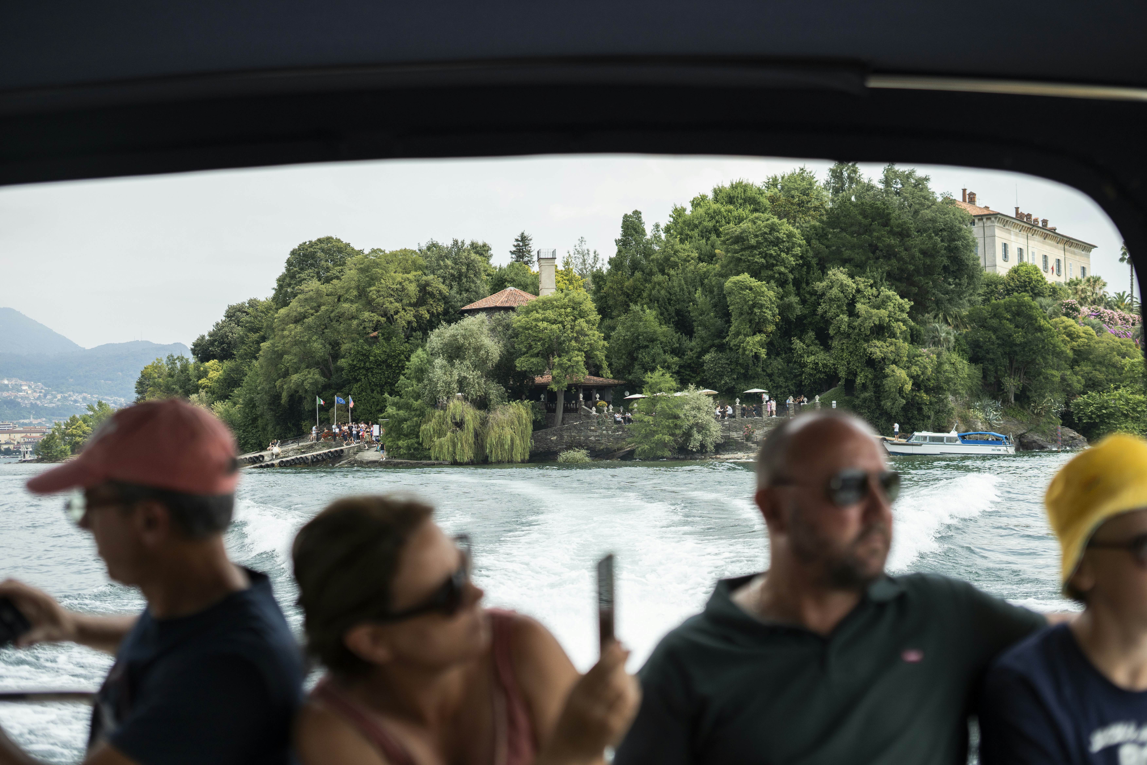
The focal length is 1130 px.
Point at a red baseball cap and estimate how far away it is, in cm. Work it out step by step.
Location: (151, 453)
Opposite edges: (28, 483), (234, 444)
Span in the image = √((234 - 28)² + (483 - 444)²) = 210 px
True span ≈ 25.2 cm
Distance from the camera = focal length × true span / span in the image = 1130 × 25.2 / 210 = 135.6 cm
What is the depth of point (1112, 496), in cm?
137.1
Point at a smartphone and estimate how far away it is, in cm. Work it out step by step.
Location: (606, 600)
Opposite edges: (603, 649), (607, 555)
Span in the image = √((607 - 603)² + (649 - 555)²) = 94 px
True span ≈ 11.2 cm
Distance from the camera = focal length × true span / span in the image = 1130 × 11.2 / 94 = 134.6 cm
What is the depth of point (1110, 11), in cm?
137.4
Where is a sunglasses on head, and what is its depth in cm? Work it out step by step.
Location: (853, 485)
Opposite edges: (771, 484), (899, 484)
Span in the image = 899 - 771 = 128 px
True span ≈ 15.7 cm
Distance from the camera = focal length × true span / span in the image = 1130 × 15.7 / 128 = 138.6 cm
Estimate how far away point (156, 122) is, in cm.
142.6
